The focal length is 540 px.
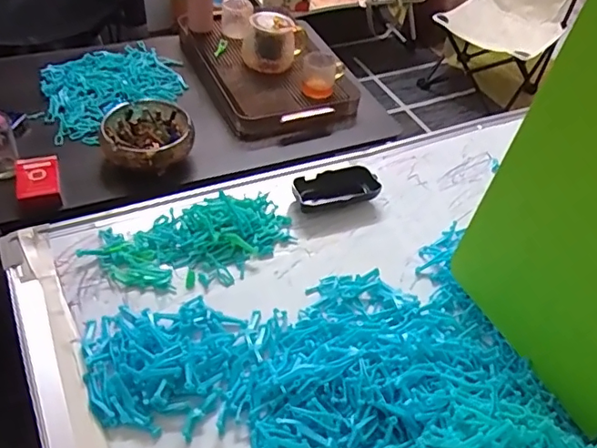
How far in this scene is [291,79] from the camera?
1010 mm

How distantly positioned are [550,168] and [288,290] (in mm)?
279

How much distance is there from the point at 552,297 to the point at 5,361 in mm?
945

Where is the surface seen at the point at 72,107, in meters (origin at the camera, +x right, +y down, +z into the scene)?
(-0.405, -0.208, 0.971)

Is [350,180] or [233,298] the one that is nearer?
[233,298]

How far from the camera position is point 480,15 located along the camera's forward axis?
171.4cm

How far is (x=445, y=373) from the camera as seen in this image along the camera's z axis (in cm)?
49.2

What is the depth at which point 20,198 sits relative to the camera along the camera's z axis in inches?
30.52

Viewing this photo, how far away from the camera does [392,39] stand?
1.975 m

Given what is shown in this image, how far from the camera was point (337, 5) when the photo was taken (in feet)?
5.470

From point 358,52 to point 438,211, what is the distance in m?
1.394

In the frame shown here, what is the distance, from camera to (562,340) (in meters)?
0.546

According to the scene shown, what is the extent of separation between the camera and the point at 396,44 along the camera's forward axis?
1.970 meters

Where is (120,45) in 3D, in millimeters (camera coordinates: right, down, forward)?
(-361, -361, 1100)

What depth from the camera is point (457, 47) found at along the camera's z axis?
74.54 inches

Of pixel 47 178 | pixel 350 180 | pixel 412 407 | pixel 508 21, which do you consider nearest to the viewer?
pixel 412 407

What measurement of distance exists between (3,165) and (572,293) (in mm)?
817

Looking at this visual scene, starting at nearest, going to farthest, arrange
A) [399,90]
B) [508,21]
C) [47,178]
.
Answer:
[47,178] < [508,21] < [399,90]

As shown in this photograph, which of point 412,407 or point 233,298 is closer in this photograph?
point 412,407

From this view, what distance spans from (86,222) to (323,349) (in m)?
0.305

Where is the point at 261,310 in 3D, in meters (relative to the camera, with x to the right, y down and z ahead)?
(-0.037, 0.087, 0.545)

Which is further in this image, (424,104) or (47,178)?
(424,104)

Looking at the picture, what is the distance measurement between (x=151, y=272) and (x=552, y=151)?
1.324 ft
